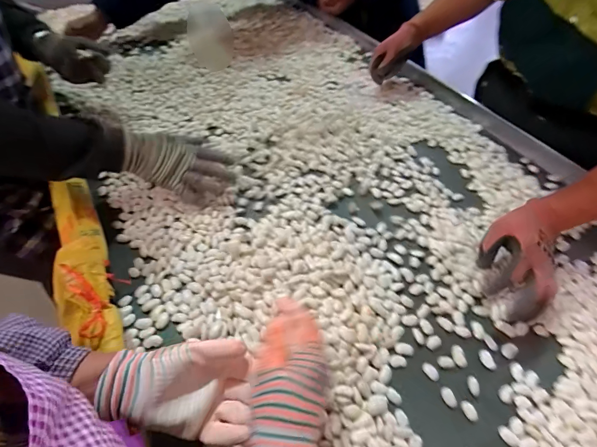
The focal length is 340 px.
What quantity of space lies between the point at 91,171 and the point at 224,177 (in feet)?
0.671

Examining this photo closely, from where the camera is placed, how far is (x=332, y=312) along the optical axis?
1.481ft

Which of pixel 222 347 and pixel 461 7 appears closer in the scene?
pixel 222 347

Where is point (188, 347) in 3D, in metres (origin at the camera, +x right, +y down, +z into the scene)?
(-0.110, 0.124, 0.337)

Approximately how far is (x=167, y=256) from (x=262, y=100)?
0.437 m

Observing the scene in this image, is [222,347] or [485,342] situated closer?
[222,347]

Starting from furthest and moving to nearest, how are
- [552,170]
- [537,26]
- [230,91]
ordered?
1. [230,91]
2. [552,170]
3. [537,26]

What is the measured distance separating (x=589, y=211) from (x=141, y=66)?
3.287ft

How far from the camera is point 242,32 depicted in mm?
987

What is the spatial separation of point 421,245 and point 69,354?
18.96 inches

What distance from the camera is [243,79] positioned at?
838 mm

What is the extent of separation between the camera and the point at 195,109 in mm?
763

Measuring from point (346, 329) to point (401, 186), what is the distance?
308 mm

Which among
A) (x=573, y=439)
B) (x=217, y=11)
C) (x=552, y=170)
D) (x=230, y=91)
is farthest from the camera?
(x=217, y=11)

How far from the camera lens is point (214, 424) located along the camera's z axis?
13.47 inches

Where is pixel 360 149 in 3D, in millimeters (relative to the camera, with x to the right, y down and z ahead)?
(127, -151, 690)

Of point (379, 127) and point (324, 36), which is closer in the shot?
point (379, 127)

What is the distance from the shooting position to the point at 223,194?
58.7 cm

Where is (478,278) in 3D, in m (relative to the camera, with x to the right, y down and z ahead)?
(0.268, 0.082, 0.503)

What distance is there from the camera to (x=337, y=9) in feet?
3.116

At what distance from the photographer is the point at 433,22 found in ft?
2.341

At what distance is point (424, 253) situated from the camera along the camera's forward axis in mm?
532

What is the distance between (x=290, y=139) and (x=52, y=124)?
40.1cm
